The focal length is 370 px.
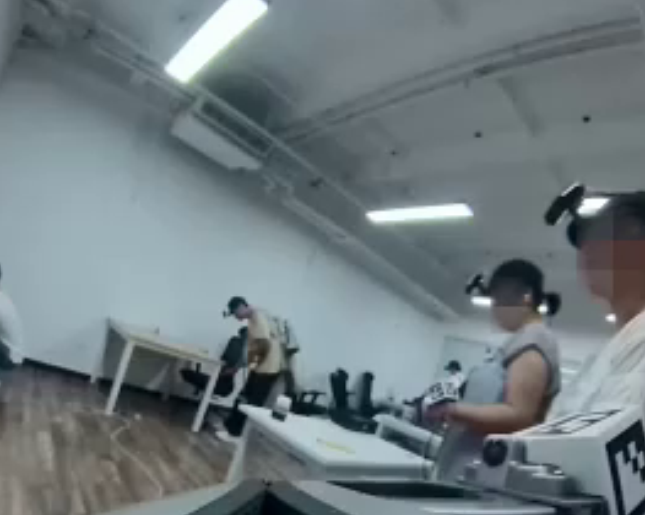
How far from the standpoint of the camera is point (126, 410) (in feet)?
9.456

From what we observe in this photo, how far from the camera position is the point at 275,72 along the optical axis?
3.247 meters

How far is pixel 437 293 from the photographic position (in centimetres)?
651.7

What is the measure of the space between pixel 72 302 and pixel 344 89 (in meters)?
3.321

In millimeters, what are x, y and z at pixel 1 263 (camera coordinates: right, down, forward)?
(-2959, -18, 2680)

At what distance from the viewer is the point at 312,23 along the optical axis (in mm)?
2614

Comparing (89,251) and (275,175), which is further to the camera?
(275,175)

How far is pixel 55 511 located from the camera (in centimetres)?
118.0

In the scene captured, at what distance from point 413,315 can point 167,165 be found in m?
4.977

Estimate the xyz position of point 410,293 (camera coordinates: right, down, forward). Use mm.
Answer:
(1598, 623, 6711)

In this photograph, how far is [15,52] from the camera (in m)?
2.662

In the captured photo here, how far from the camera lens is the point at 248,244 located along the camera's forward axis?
452.3cm

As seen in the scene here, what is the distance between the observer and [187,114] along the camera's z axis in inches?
131.34

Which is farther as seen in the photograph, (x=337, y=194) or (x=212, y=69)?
(x=337, y=194)

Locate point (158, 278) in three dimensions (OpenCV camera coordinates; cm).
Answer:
(-177.3, 20.5, 375.8)

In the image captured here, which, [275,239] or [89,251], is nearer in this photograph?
[89,251]

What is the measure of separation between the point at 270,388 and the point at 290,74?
3064 millimetres

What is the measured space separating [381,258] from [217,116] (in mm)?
2980

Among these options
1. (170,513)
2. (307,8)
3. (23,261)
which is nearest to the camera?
(170,513)

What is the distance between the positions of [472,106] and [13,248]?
14.394 feet

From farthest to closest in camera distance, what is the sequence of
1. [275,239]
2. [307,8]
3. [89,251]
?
[275,239] > [89,251] > [307,8]

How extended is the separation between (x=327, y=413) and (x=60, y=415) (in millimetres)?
3645

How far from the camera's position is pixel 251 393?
3.620m
